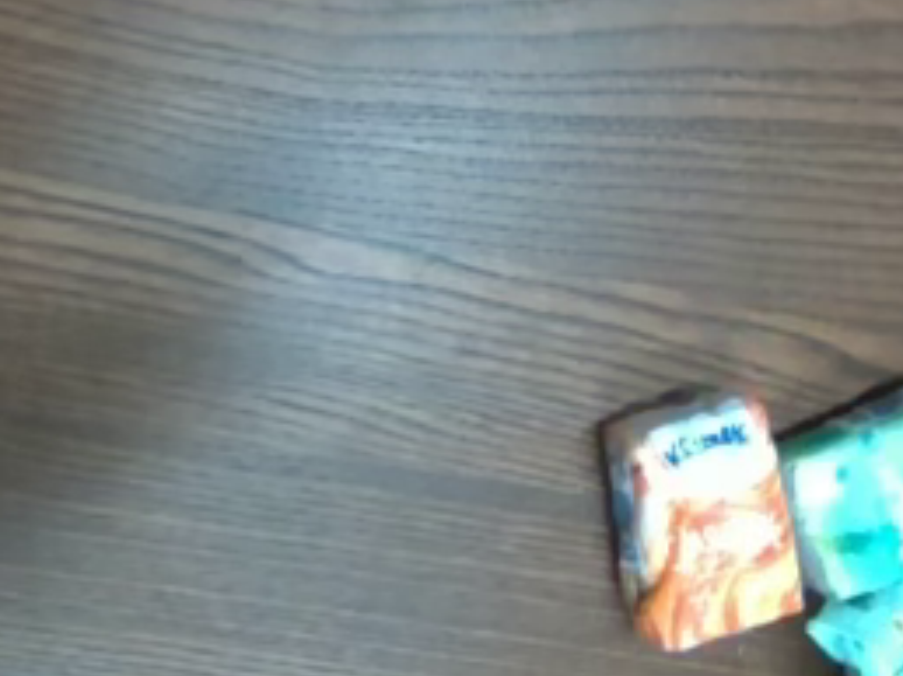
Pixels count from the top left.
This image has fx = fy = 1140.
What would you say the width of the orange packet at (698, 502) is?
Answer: Probably around 2.2 in.
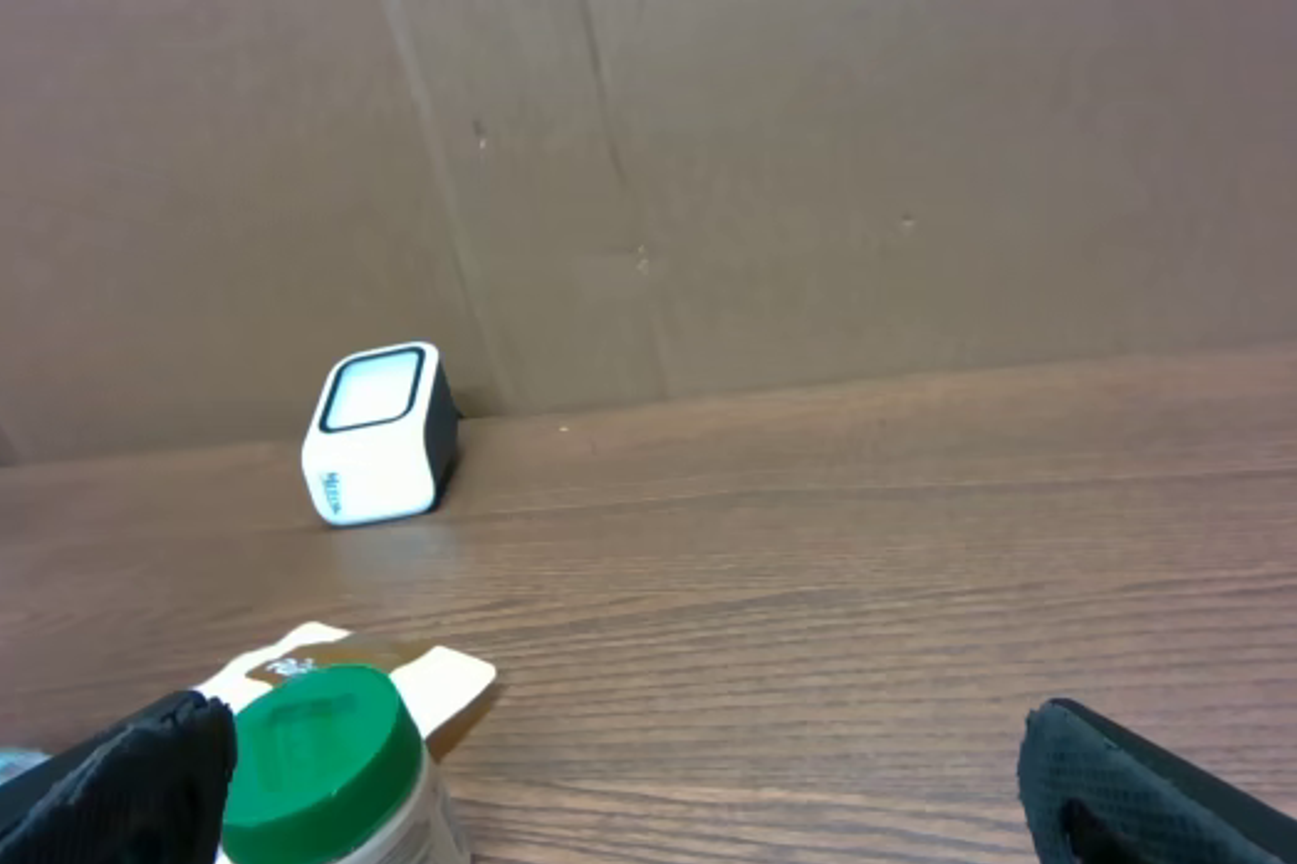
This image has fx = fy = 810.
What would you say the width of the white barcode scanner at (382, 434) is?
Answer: Probably around 4.3 in.
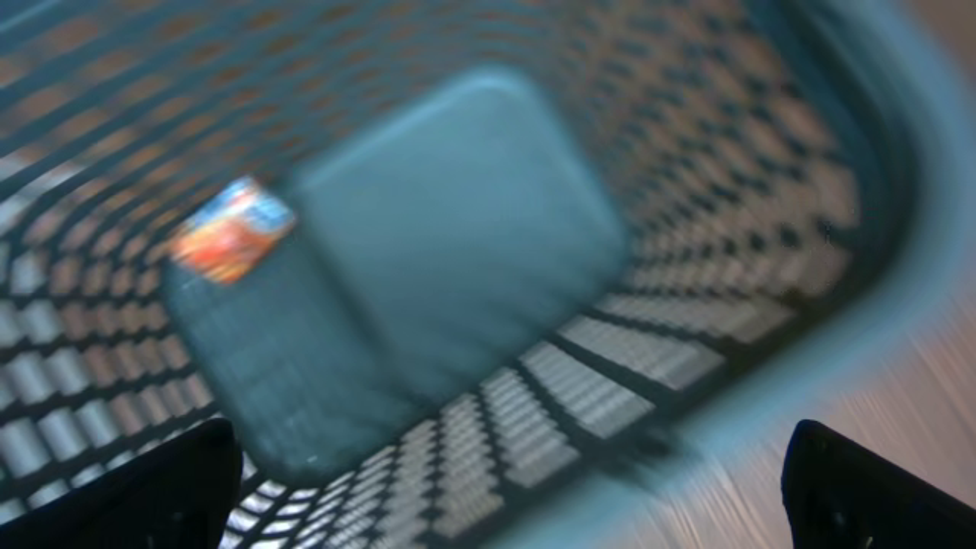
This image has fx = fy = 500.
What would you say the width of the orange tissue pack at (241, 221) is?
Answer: Probably around 2.1 in.
